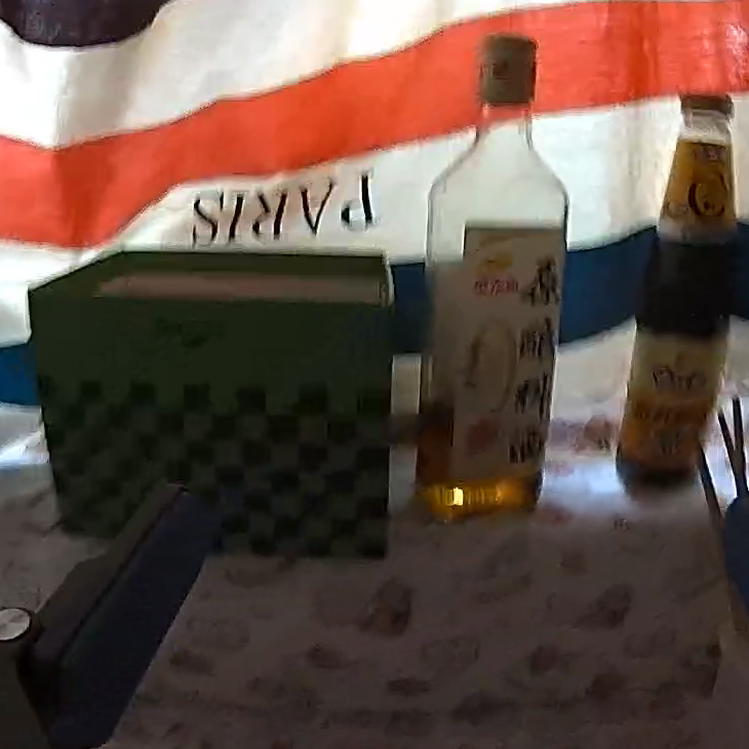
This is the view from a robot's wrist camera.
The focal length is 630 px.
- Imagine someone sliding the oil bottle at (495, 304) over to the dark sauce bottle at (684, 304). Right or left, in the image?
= right
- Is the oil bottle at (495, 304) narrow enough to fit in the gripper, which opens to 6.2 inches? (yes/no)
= yes
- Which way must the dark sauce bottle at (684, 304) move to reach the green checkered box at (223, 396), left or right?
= left
